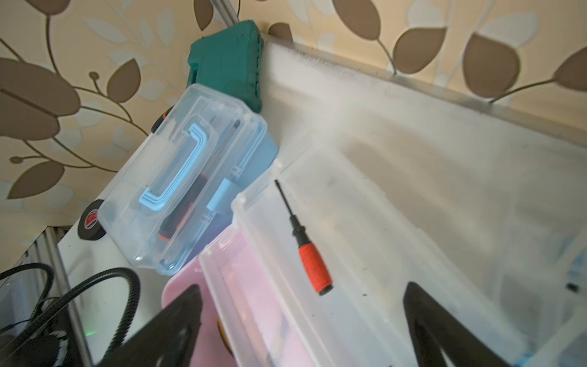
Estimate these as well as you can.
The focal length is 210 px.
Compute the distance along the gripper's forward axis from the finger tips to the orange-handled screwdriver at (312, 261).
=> That'd be 75 millimeters.
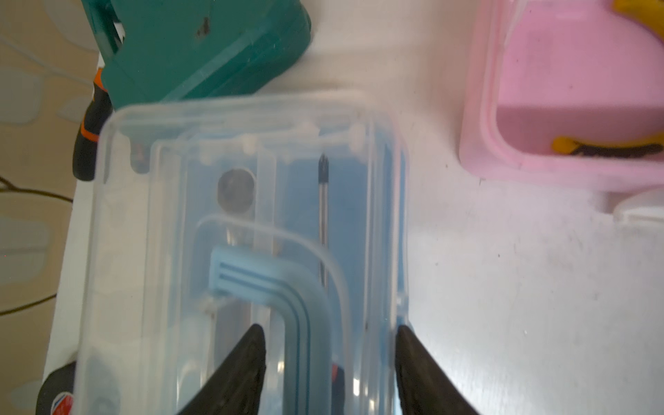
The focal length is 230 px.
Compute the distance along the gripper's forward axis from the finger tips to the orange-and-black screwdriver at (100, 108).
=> That'd be 214 millimeters.
